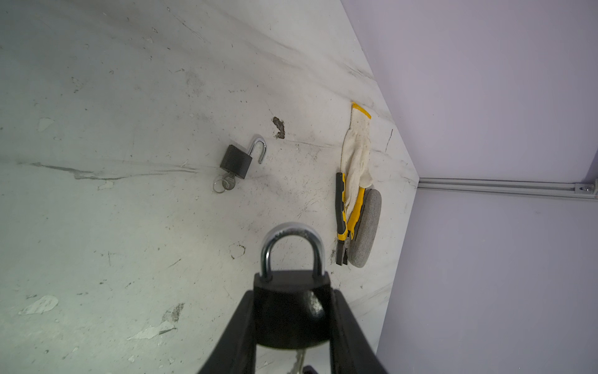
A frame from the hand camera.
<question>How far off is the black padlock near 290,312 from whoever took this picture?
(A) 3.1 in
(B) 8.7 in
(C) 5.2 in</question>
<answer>A</answer>
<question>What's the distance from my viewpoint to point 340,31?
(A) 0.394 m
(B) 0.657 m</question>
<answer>A</answer>
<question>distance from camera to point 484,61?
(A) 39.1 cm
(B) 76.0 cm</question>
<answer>A</answer>
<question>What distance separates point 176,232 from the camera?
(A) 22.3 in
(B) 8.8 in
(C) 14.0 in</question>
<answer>B</answer>
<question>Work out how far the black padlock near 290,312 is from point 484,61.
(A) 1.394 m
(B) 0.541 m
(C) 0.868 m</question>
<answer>B</answer>
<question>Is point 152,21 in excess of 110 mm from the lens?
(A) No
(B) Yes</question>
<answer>B</answer>
